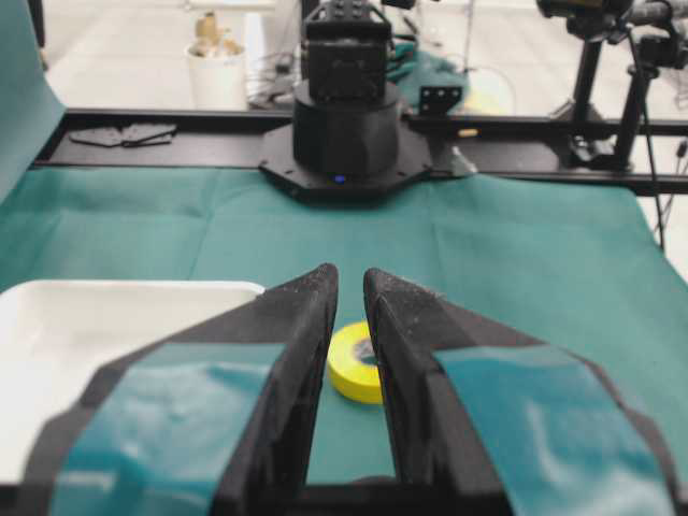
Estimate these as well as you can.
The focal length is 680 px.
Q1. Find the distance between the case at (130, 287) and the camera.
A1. Roughly 56.8 centimetres from the viewpoint.

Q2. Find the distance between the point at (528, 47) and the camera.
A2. Roughly 327.8 centimetres from the viewpoint.

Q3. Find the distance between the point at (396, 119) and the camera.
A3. Roughly 78.1 centimetres from the viewpoint.

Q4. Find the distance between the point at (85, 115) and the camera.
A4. Roughly 91.6 centimetres from the viewpoint.

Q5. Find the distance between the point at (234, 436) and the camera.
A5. Roughly 7.1 centimetres from the viewpoint.

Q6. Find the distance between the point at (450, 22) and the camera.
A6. Roughly 342.4 centimetres from the viewpoint.

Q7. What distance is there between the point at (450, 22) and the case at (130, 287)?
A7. It's about 315.7 centimetres.

